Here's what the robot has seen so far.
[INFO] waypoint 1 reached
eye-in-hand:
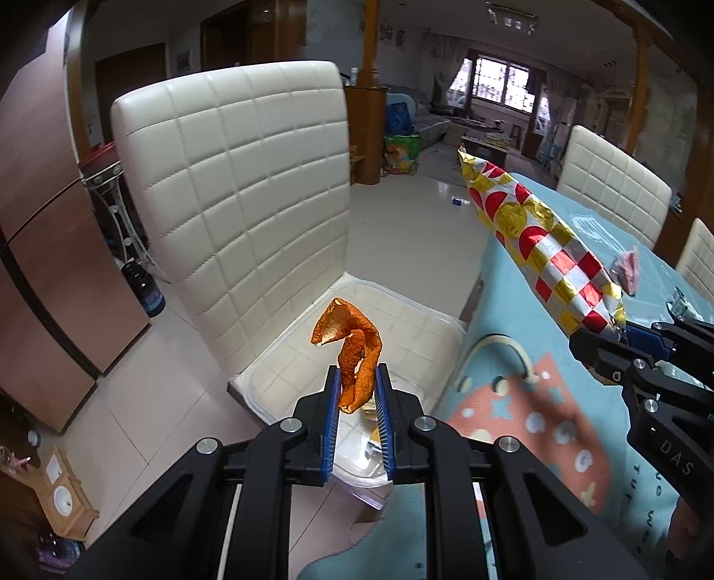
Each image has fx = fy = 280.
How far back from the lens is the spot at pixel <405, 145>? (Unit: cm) 220.5 cm or so.
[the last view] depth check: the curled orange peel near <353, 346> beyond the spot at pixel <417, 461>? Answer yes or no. yes
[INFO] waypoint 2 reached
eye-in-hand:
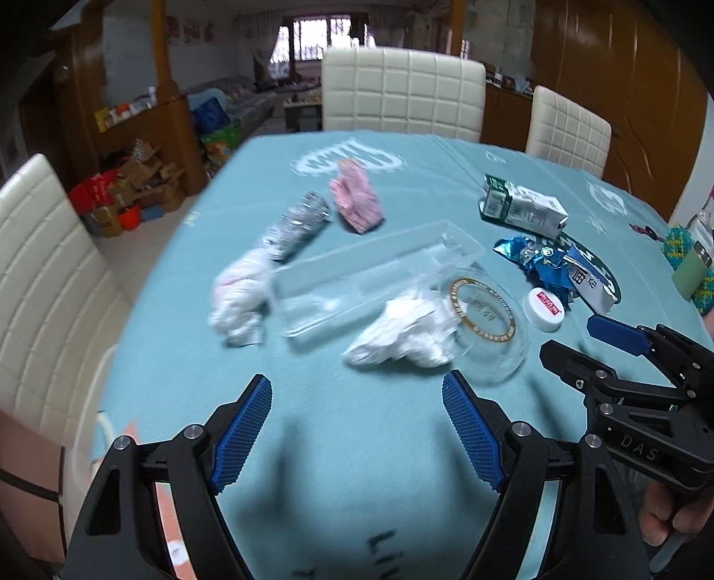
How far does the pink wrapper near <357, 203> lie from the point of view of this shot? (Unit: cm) About 23.6 cm from the camera.
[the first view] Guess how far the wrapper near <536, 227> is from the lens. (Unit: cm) The wrapper near <536, 227> sits about 13.2 cm away.
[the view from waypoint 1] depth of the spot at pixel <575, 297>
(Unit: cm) The spot at pixel <575, 297> sits about 11.2 cm away.
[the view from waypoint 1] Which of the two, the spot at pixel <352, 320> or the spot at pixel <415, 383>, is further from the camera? The spot at pixel <415, 383> is more distant.
